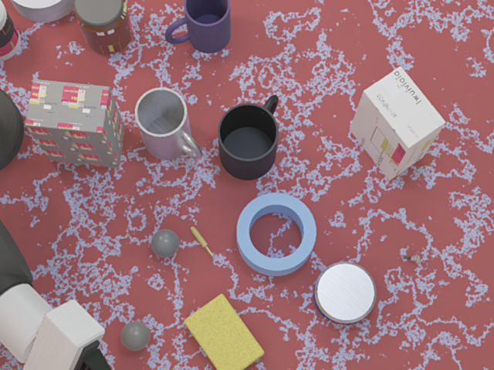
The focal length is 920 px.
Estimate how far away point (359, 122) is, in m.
1.29
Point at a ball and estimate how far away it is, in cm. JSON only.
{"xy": [135, 335], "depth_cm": 123.3}
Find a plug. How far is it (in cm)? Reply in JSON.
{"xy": [201, 240], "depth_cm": 129.9}
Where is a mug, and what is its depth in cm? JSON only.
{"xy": [204, 33], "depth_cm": 131.0}
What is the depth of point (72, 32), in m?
1.39
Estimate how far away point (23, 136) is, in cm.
134.1
